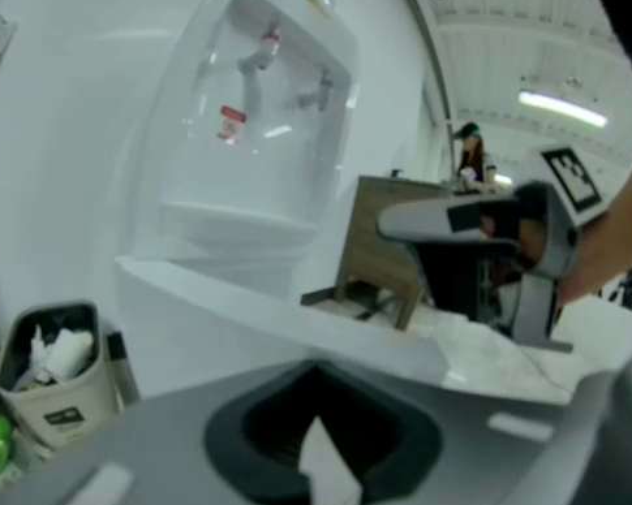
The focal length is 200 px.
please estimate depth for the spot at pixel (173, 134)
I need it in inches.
6.3 in.

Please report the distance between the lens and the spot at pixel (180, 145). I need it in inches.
6.8 in.

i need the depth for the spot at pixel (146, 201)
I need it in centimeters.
14.8 cm.

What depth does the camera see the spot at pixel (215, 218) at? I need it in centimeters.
19.3 cm.

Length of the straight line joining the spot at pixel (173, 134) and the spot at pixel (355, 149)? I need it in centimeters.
90.6 cm.

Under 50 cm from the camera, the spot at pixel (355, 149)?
No.

